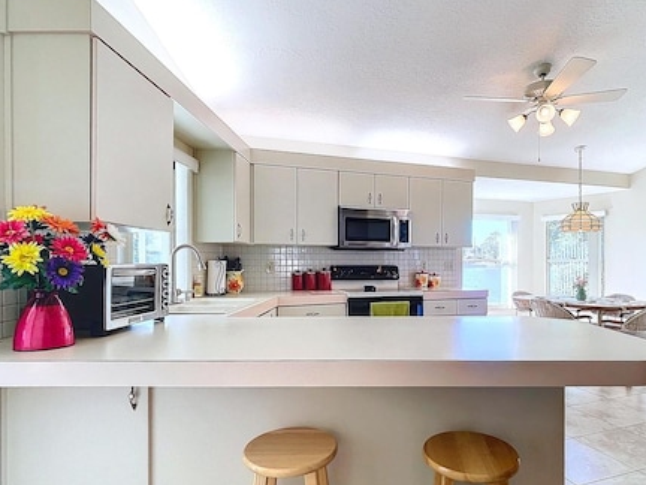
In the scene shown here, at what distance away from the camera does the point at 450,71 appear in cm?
311

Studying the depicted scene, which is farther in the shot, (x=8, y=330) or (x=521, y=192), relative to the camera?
(x=521, y=192)

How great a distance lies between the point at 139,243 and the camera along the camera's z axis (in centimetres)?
267

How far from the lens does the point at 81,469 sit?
157 cm

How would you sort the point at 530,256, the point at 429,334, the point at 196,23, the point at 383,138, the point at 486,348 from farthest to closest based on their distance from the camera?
the point at 530,256 > the point at 383,138 > the point at 196,23 > the point at 429,334 > the point at 486,348

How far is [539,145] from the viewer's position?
179 inches

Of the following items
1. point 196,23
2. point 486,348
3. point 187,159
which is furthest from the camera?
point 187,159

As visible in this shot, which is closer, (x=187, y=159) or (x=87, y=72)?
(x=87, y=72)

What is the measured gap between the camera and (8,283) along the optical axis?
4.23 feet

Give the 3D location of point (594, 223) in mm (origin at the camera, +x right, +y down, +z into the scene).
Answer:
(3107, -214, 4301)

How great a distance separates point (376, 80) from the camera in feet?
10.7

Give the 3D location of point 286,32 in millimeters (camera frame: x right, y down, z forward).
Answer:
(-211, -1343, 2699)

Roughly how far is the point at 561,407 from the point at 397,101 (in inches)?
114

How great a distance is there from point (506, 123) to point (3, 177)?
3.98 metres

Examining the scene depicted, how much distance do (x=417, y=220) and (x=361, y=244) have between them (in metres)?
0.72

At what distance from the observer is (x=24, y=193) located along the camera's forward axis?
162cm

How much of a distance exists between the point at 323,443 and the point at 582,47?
3.17 metres

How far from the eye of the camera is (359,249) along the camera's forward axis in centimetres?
431

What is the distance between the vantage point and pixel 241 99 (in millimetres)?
3565

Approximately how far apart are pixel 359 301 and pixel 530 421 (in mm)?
2381

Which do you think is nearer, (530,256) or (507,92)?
(507,92)

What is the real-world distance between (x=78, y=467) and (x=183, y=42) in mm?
2428

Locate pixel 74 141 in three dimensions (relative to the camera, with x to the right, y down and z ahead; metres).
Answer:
(-0.88, -0.36, 1.61)
